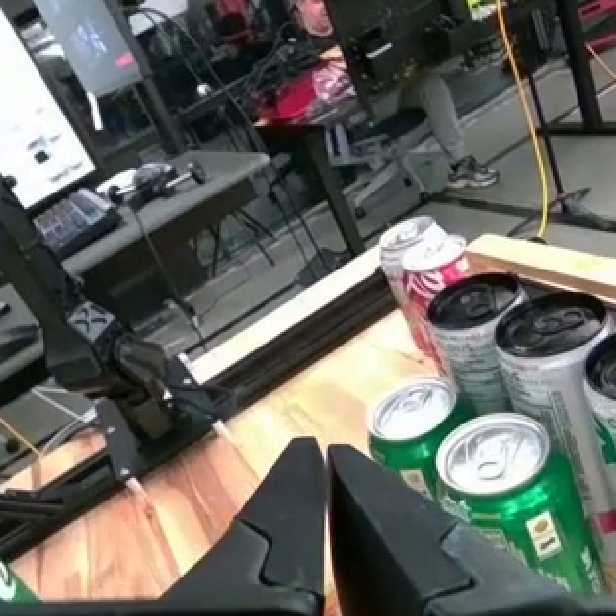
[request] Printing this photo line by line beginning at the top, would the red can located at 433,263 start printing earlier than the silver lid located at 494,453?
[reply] yes
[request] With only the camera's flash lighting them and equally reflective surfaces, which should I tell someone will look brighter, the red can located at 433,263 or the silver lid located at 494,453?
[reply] the silver lid
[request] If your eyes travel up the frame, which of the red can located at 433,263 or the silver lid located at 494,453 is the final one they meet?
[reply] the red can
